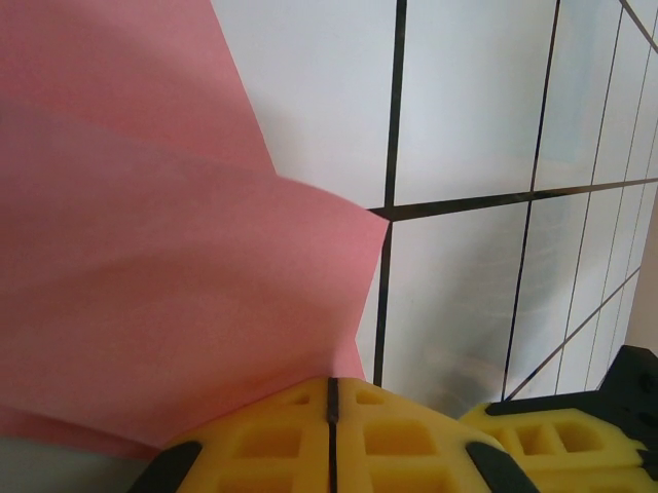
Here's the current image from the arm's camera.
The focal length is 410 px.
depth to the spot at (460, 235) (millimeters) = 131
depth to the spot at (558, 155) (millimeters) = 187
camera-to-spot at (271, 103) distance (millimeters) = 72
closest to lens, the spot at (377, 239) or the spot at (197, 437) = spot at (197, 437)
distance camera to the spot at (362, 456) (millimeters) = 60
the spot at (251, 81) distance from lens (millimeters) = 68
Distance (the spot at (271, 103), the spot at (460, 235)) (millimeters) = 82
